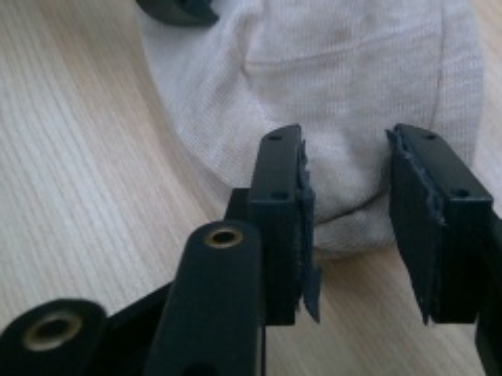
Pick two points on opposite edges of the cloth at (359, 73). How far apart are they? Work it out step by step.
Real size ≈ 6.5 cm
Edge pixels: (205, 165), (469, 9)
Size in pixels = √((469 − 205)² + (165 − 9)²) = 307 px
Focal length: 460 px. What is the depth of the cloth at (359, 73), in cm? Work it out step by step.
Depth = focal length × real size / size in pixels = 460 × 6.5 / 307 = 9.7 cm
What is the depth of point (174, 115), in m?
0.106
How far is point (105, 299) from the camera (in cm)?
11.2
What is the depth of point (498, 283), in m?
0.062
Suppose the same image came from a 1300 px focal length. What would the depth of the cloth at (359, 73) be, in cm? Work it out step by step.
Depth = focal length × real size / size in pixels = 1300 × 6.5 / 307 = 27.5 cm
